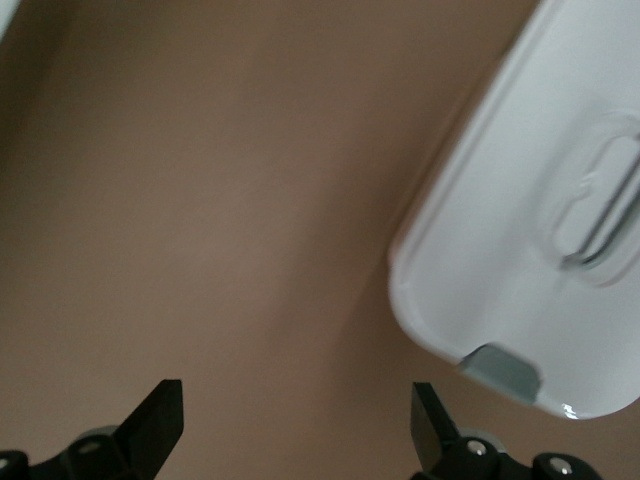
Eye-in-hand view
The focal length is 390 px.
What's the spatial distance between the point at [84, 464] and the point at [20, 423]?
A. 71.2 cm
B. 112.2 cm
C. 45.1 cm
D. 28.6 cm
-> C. 45.1 cm
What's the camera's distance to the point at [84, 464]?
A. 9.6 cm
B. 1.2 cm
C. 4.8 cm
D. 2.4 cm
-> A. 9.6 cm
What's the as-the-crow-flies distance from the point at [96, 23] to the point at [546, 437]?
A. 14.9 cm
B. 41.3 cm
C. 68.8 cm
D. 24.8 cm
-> C. 68.8 cm
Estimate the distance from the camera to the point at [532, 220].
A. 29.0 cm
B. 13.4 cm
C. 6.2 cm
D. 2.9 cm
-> A. 29.0 cm
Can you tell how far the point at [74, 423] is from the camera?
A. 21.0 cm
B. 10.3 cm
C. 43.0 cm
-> C. 43.0 cm
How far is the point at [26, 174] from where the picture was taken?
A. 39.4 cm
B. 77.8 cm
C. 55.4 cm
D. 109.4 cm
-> A. 39.4 cm
